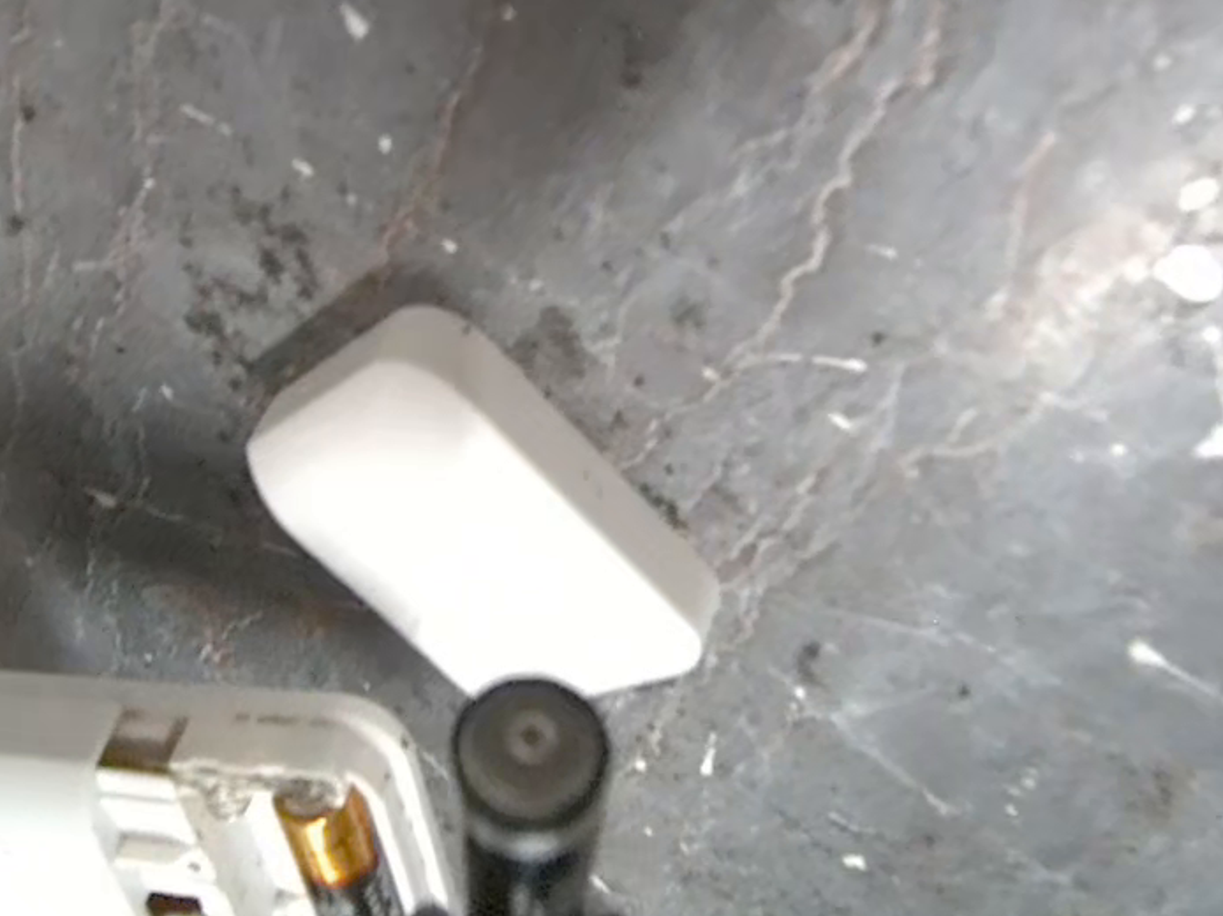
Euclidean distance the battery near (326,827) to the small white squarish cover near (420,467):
1.7 in
